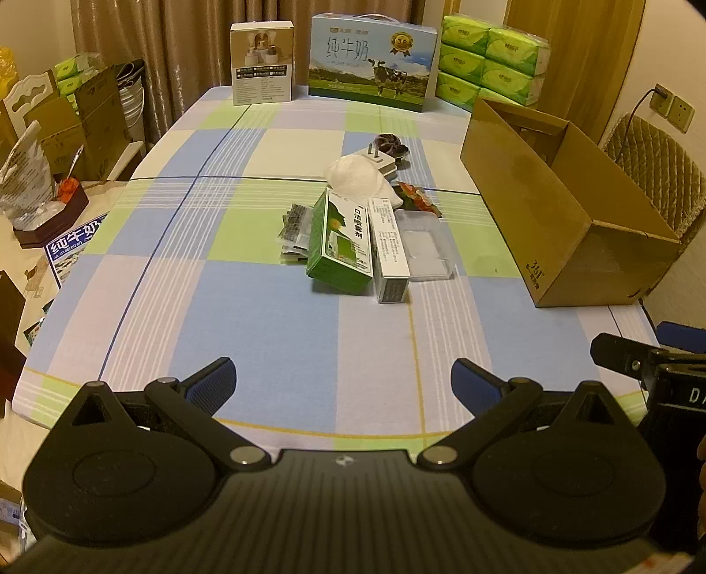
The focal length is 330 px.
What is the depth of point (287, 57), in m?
0.565
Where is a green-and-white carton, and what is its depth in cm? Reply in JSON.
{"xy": [339, 242], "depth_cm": 30.9}
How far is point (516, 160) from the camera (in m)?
0.354
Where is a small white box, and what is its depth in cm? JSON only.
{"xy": [391, 272], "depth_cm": 29.5}
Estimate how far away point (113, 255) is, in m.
0.328
